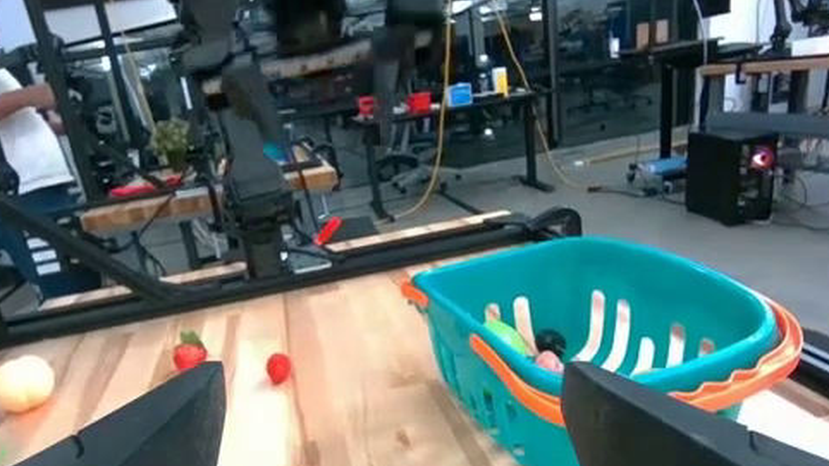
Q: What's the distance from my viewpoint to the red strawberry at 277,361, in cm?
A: 51.2 centimeters
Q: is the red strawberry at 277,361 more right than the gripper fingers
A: no
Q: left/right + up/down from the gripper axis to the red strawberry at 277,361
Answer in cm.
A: left 8.3 centimeters, down 18.7 centimeters
